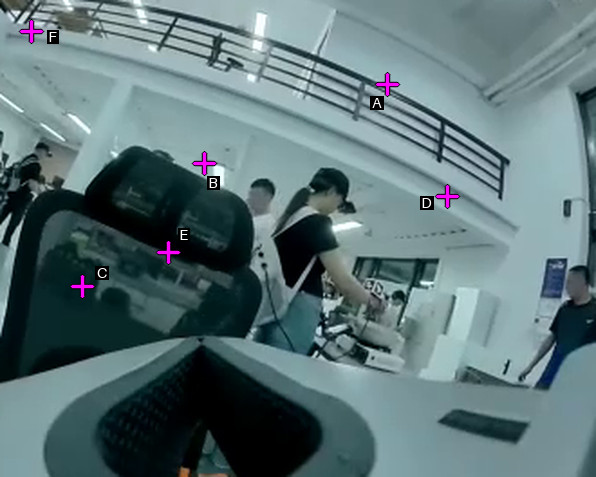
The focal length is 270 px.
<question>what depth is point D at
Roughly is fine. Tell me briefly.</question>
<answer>Depth: 3.4m.</answer>
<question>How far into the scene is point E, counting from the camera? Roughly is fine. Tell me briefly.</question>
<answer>0.5m or so.</answer>
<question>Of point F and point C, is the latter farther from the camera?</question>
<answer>nope</answer>
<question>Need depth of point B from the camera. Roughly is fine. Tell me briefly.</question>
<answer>Depth: 4.4m.</answer>
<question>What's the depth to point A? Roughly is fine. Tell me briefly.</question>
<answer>It's about 3.6m away.</answer>
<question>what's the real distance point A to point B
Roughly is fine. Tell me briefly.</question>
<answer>approx 3.1m</answer>
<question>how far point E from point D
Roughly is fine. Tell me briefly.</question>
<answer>Roughly 3.6m.</answer>
